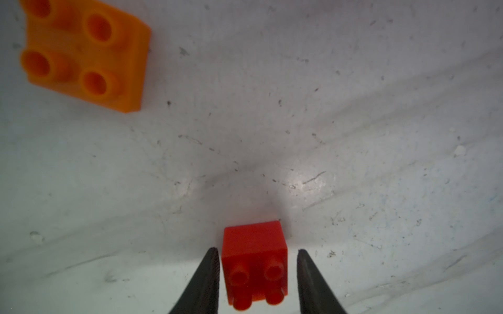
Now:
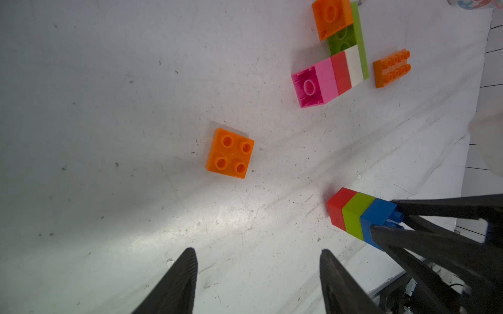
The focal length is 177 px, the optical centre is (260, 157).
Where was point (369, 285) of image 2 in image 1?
out of view
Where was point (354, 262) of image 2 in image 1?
[408, 301]
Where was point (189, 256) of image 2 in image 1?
on the gripper
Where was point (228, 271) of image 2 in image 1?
[144, 267]
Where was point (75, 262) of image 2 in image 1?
out of view
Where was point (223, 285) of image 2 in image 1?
[138, 283]
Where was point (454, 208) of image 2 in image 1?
moved
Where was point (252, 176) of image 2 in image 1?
[170, 115]
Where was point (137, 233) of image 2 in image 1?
out of view
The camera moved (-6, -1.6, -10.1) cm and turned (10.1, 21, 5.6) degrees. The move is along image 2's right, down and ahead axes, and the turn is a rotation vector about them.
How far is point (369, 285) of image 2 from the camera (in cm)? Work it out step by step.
In image 1: out of view, so can't triangulate
Depth by eye ~ 28.7 cm
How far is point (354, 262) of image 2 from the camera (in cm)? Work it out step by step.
In image 1: (408, 301)
Lens distortion: small, but non-square pixels can throw off triangulation
Depth by eye ~ 25.7 cm
